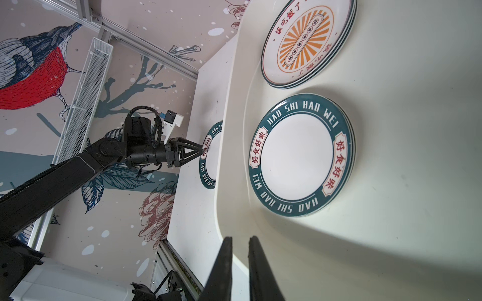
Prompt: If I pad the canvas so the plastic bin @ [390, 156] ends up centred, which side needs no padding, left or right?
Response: Left.

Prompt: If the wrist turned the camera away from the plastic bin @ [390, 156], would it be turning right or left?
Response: Left.

